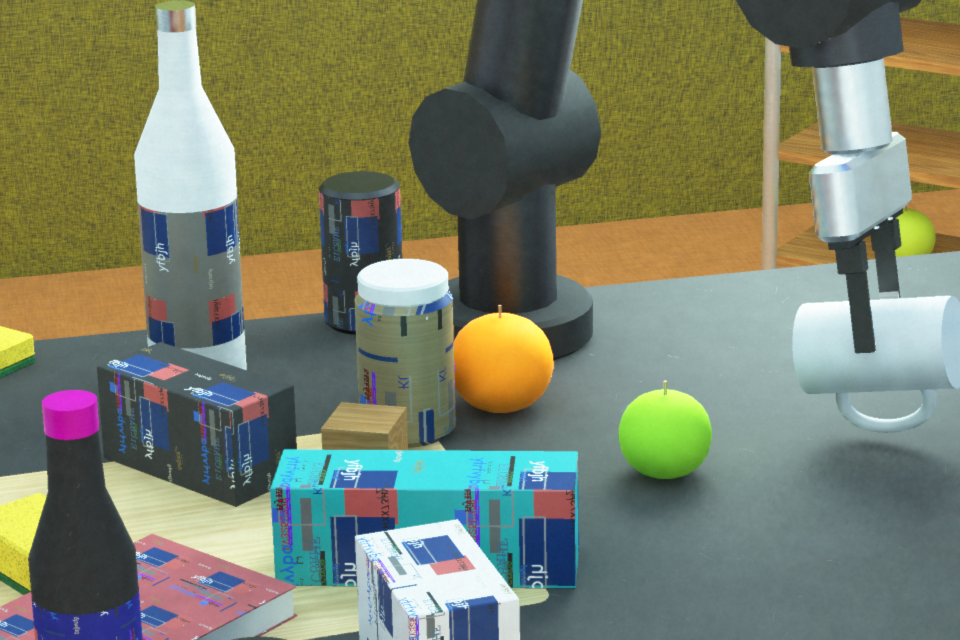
Prompt: Estimate the camera's range to the surface at (550, 316). Give it in cm. Number only.
Response: 213

Prompt: which is nearer, the can at pixel (355, 237) or the surface at (534, 499)
Response: surface at (534, 499)

Prompt: How far is the bottle at pixel (188, 206) from where the picture was taken, in cm? Number only.
Response: 203

Prompt: Okay, the surface at (435, 601) versus the surface at (483, 300): which one's closer to the camera?
Response: surface at (435, 601)

Prompt: Could you work out the distance between the jar at pixel (407, 344) and the can at pixel (355, 237), in cm? Number only.
Response: 24

Prompt: In this picture, how far from the camera is the surface at (944, 399), in cm? Number only.
Response: 204

Prompt: From the camera, how far is the jar at pixel (407, 344), in cm? Number only.
Response: 194

